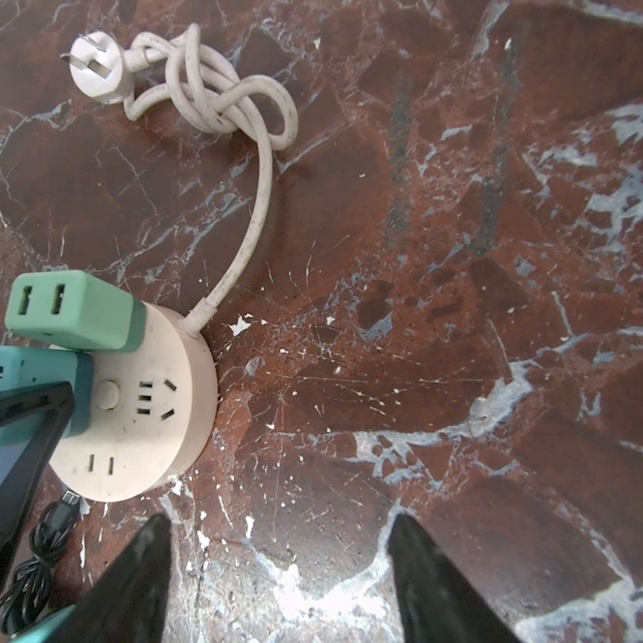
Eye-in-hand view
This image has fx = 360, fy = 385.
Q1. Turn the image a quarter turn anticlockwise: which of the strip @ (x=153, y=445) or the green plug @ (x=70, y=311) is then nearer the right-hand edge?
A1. The strip

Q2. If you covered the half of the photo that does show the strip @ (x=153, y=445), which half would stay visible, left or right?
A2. Right

